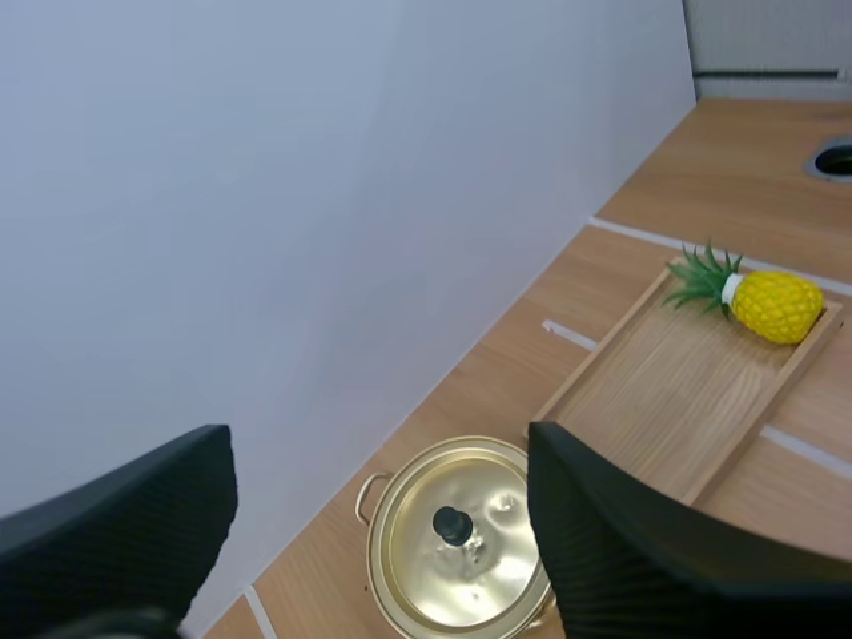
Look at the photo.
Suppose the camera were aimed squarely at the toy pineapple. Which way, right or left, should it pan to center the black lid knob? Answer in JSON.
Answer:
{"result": "left"}
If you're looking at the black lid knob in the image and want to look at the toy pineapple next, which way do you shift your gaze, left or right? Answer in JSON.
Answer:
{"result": "right"}
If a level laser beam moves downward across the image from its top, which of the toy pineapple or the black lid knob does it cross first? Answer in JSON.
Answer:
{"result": "the toy pineapple"}
